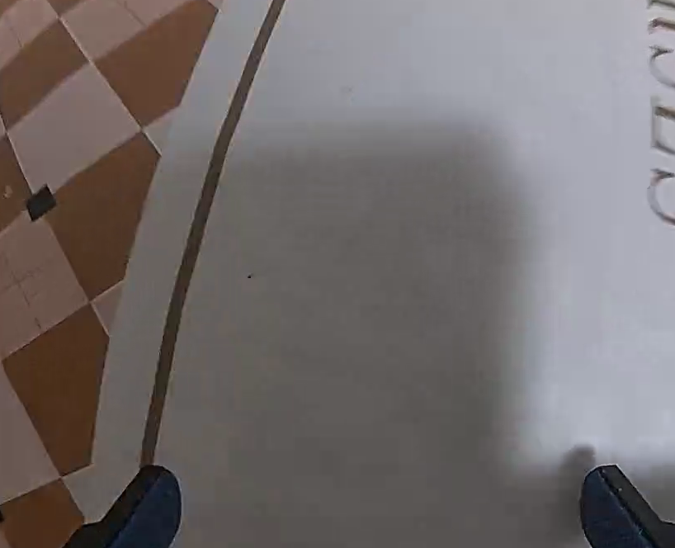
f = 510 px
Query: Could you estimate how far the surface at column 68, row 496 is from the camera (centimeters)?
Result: 12.2 cm
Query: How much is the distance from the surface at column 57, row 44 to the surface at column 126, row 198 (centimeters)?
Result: 9.7 cm
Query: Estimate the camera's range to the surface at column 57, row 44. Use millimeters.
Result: 171 mm
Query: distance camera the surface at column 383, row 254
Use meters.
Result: 0.120 m
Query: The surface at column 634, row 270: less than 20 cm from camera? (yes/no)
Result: yes
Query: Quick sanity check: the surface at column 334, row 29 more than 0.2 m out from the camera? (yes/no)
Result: no
